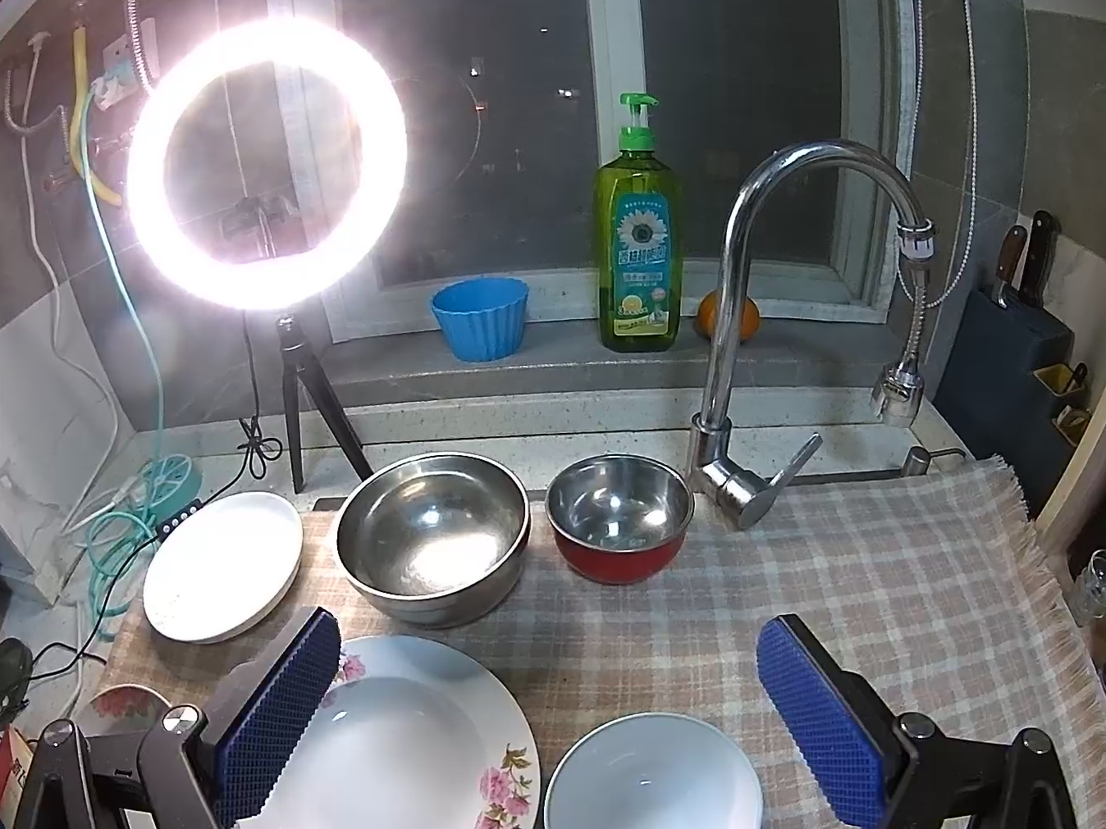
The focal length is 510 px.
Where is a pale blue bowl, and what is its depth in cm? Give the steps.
Position in the image: (481, 320)
Edge pixels: (436, 319), (524, 319)
Size in the image = 524 − 436 = 88 px
Actual size ≈ 9.6 cm
Distance from the camera = focal length × actual size / size in the image = 510 × 9.6 / 88 = 55.6 cm
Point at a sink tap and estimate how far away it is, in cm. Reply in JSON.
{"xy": [736, 489], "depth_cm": 39.7}
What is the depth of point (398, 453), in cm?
58.7
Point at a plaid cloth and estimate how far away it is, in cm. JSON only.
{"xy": [922, 582], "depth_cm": 34.2}
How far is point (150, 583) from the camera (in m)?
0.365
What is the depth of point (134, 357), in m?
0.530
